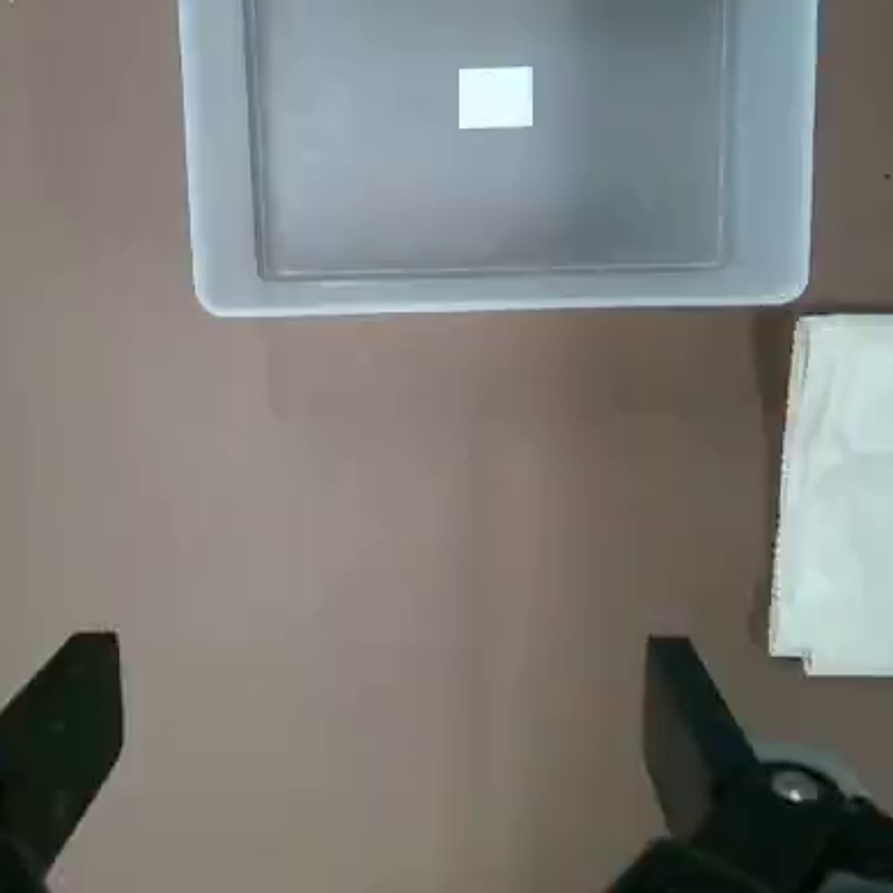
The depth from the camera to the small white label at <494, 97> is 553 millimetres.
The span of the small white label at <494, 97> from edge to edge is 44 millimetres.
